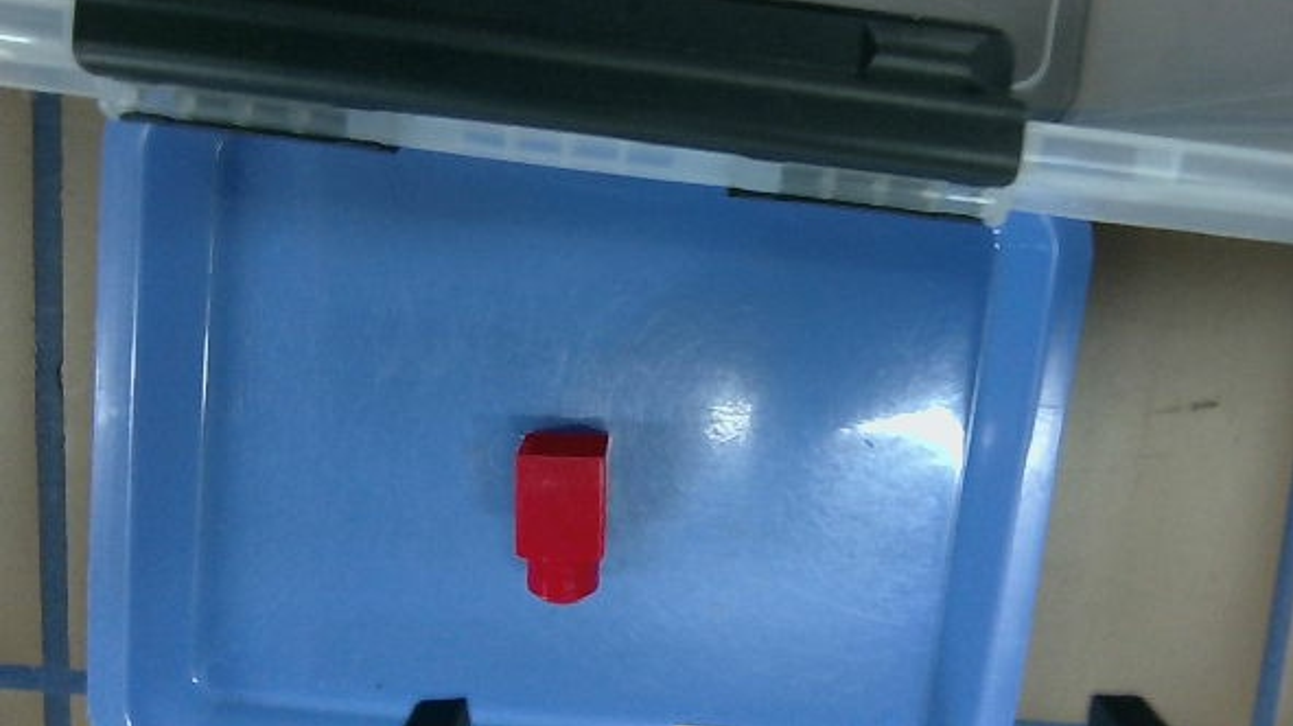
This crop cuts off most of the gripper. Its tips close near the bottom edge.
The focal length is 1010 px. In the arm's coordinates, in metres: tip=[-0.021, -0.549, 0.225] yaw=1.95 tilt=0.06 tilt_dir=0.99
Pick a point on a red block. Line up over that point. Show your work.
Red block: pixel (561, 464)
Spot straight below the gripper: (717, 408)
Gap right in the picture ≈ -0.056 m
Gap up in the picture ≈ -0.012 m
Picture right, in the arm's axes = (cos(yaw), sin(yaw)) = (cos(1.95), sin(1.95)) = (-0.370, 0.929)
Picture up, in the arm's axes = (-sin(yaw), cos(yaw)) = (-0.929, -0.370)
Move = gap right * picture right + gap up * picture up = -0.056 * (-0.370, 0.929) + (-0.012) * (-0.929, -0.370) = (0.032, -0.048) m
Target = tip + move = (-0.021, -0.549) + (0.032, -0.048) = (0.011, -0.597) m
Distance to move = sqrt(0.032^2 + (-0.048)^2) = 0.058 m
Already lined up (within 0.02 m)? 0.058 >= 0.02, so no
